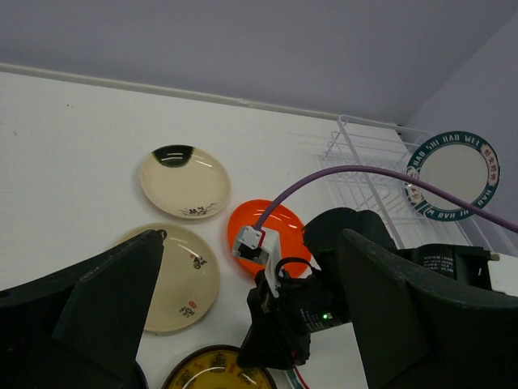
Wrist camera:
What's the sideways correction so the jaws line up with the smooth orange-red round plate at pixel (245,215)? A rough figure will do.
2 centimeters left
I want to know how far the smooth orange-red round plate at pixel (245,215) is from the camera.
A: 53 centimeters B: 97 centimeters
A: 53 centimeters
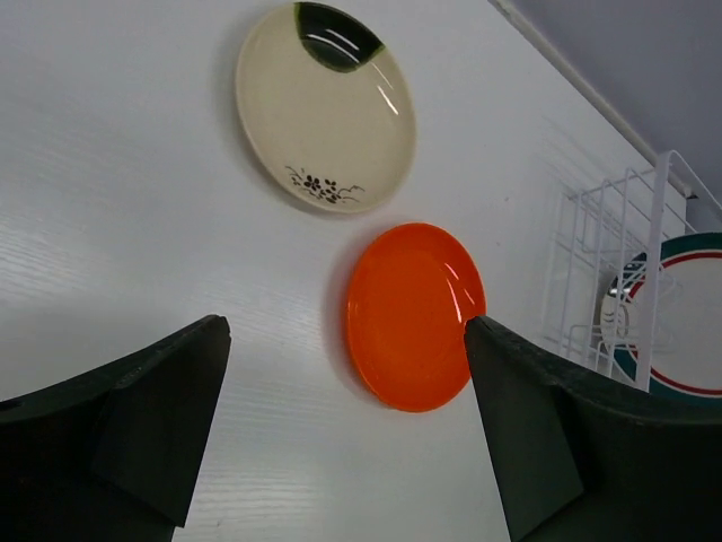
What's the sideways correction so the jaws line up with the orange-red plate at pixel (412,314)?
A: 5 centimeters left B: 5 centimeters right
B: 5 centimeters right
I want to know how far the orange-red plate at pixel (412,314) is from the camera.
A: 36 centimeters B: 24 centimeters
A: 36 centimeters
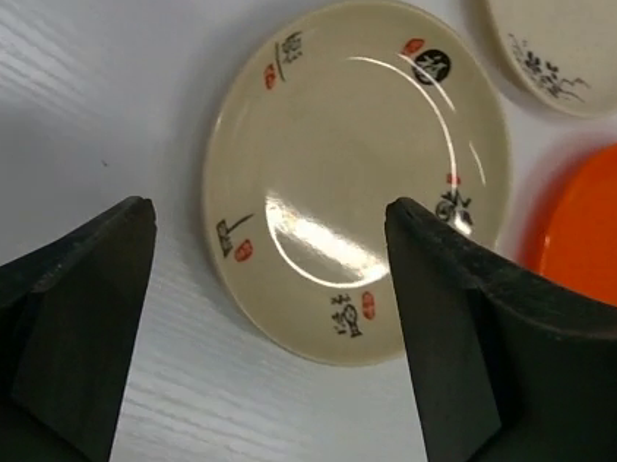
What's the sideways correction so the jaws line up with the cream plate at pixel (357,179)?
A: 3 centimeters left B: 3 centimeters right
B: 3 centimeters right
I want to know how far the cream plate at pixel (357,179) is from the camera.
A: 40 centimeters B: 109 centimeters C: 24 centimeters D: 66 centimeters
C: 24 centimeters
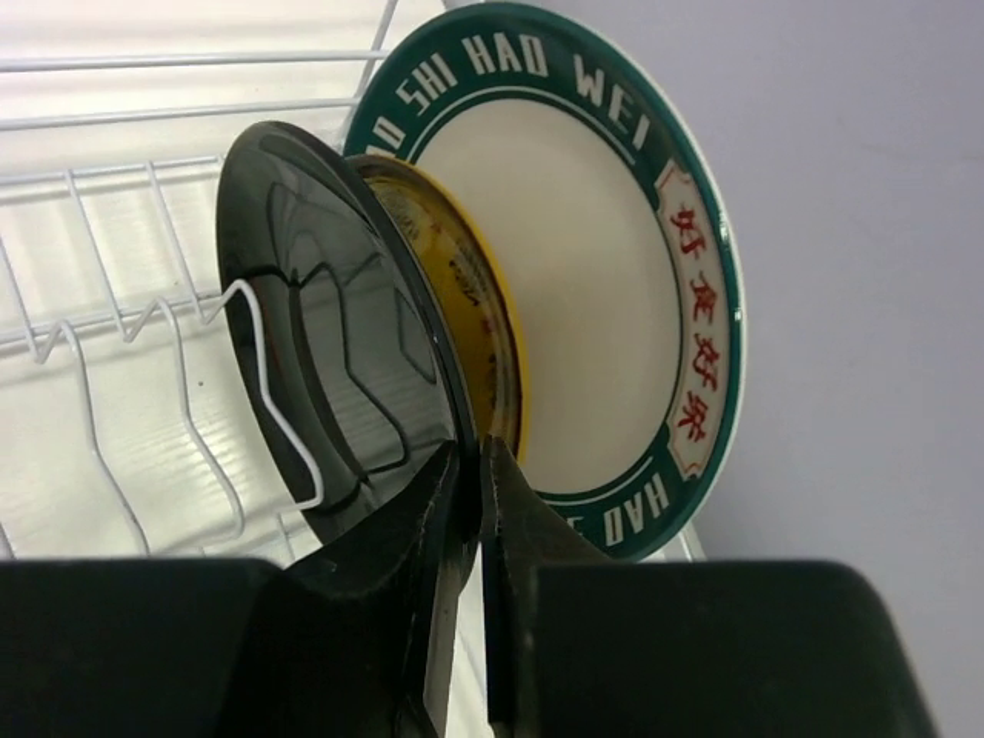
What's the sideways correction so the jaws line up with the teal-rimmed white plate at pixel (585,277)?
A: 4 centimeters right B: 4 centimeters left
A: 4 centimeters right
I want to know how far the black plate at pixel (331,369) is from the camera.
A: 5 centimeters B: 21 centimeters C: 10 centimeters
B: 21 centimeters
